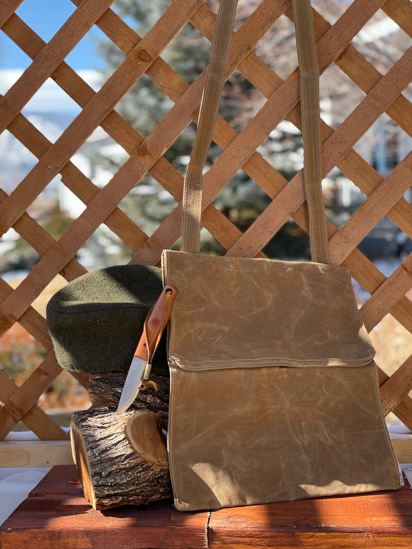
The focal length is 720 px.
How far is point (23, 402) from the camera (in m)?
1.280
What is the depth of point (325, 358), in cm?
111.9
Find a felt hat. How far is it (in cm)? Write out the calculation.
Position in the image: (104, 318)
Endpoints: (57, 360), (160, 270)
Size in the image = sqrt((160 - 57)^2 + (360 - 270)^2) = 137 px
Real size: about 20.7 cm
Depth = focal length * real size / size in the image = 720 * 20.7 / 137 = 108.8 cm
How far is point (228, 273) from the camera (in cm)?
113.1
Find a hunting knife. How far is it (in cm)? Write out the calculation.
Position in the image: (147, 347)
Endpoints: (121, 411), (170, 286)
Size in the image = sqrt((170 - 121)^2 + (411 - 286)^2) = 134 px
Real size: about 19.6 cm
Depth = focal length * real size / size in the image = 720 * 19.6 / 134 = 105.3 cm
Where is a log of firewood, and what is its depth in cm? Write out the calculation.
Position in the image: (121, 456)
Endpoints: (84, 410), (155, 500)
Size in the image = sqrt((155 - 84)^2 + (500 - 410)^2) = 115 px
Real size: about 15.8 cm
Depth = focal length * real size / size in the image = 720 * 15.8 / 115 = 98.9 cm
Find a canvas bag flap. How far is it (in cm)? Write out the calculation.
Position in the image: (263, 314)
Endpoints: (173, 304), (363, 326)
Size in the image = sqrt((363 - 173)^2 + (326 - 304)^2) = 191 px
Real size: about 29.7 cm
Depth = focal length * real size / size in the image = 720 * 29.7 / 191 = 112.0 cm
